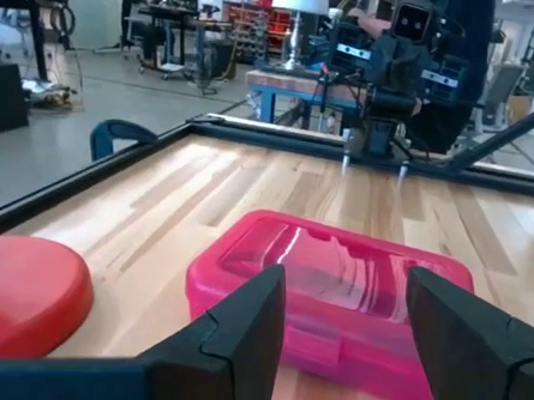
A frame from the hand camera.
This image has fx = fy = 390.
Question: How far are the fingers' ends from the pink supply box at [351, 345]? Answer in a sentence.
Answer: The straight-line distance between the gripper tips and the pink supply box at [351, 345] is 6.2 inches.

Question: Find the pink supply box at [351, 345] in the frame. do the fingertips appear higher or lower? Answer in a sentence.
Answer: The fingertips are higher in the frame.

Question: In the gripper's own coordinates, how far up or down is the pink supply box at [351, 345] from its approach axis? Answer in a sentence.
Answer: For the arm to point straight at the pink supply box at [351, 345], its up/down shift in the end effector's frame is 4.3 inches down.

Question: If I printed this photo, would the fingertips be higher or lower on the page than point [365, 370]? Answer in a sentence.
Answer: The fingertips are higher in the photo.

